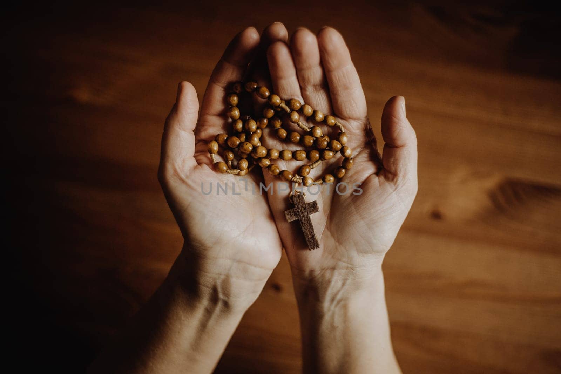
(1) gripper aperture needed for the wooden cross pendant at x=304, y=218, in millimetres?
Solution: 20 millimetres
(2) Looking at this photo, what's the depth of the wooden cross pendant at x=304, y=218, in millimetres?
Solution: 288 millimetres
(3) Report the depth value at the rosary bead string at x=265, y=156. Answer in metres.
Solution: 0.30 metres
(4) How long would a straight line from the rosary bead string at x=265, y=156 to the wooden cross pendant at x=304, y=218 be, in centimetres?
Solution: 5 centimetres
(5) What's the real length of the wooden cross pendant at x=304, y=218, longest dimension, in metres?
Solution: 0.04 metres
